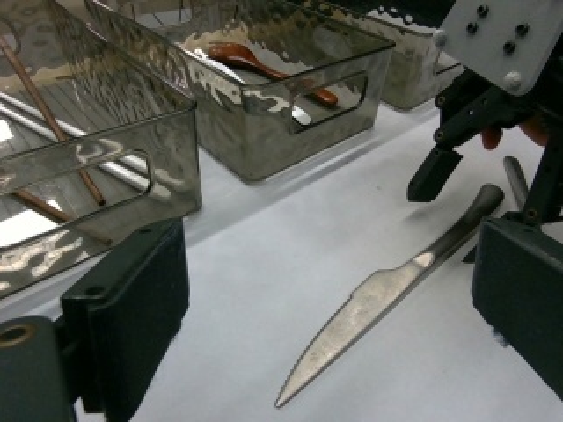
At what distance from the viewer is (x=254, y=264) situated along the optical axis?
22.9 centimetres

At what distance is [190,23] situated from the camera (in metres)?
0.452

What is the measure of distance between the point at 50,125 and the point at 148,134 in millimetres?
143

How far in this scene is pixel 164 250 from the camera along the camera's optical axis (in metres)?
0.086

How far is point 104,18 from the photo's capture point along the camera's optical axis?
348 mm

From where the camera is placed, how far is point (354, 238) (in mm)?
248

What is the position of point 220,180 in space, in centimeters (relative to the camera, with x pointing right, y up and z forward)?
(-4.5, 2.3, 28.5)

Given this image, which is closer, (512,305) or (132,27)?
(512,305)

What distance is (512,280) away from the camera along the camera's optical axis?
0.079 m

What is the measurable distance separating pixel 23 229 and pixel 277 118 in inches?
6.71

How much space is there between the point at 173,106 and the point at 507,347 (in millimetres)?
233

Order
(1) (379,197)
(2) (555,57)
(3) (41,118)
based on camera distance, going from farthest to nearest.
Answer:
(3) (41,118)
(1) (379,197)
(2) (555,57)

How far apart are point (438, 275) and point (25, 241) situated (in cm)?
22.5

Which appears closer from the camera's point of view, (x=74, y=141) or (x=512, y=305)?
(x=512, y=305)

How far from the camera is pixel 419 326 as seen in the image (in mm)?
202

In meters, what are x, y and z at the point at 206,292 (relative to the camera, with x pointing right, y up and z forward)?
(-0.041, -0.045, 0.212)

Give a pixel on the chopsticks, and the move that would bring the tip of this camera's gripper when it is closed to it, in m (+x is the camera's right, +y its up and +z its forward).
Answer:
[46, 132], offset (-0.202, 0.070, 0.199)

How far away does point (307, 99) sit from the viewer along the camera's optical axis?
0.379m
